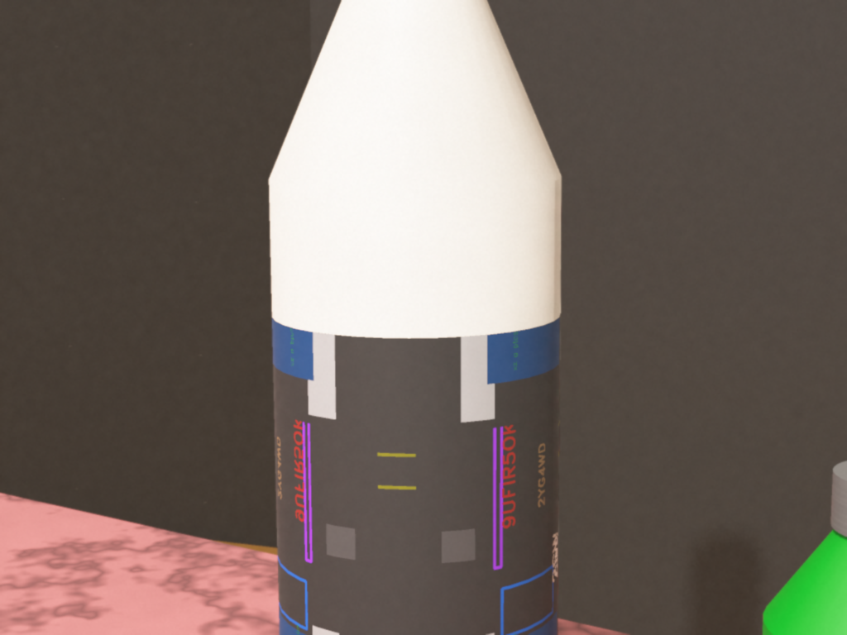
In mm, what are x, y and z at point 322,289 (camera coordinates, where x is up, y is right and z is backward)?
(7, -25, -361)

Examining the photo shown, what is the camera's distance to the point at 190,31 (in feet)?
10.054

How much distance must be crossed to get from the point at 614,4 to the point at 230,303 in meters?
2.331

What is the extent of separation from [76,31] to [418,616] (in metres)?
2.969

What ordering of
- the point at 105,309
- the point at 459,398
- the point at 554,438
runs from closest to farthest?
the point at 459,398, the point at 554,438, the point at 105,309

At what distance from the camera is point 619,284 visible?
0.885m

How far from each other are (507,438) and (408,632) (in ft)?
0.177

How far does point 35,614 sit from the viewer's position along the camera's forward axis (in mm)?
594

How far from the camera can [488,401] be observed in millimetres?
362

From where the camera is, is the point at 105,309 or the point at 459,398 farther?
the point at 105,309

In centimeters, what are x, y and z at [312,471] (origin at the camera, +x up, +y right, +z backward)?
(-3.9, -2.8, -37.1)

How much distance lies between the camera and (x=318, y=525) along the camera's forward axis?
372 mm

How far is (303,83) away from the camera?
2.993 m

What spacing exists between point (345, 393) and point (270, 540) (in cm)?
287.5

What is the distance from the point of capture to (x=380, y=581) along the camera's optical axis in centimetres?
36.6

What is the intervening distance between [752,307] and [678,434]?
0.090 m

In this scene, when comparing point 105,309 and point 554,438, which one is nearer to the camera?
point 554,438

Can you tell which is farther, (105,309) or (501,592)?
(105,309)

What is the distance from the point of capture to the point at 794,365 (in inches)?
32.68

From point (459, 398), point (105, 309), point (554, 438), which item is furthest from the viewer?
point (105, 309)

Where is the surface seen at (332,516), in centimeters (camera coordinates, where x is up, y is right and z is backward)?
(-5.0, -2.3, -36.9)

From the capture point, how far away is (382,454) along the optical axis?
1.183 feet

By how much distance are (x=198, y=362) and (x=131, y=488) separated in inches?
13.58
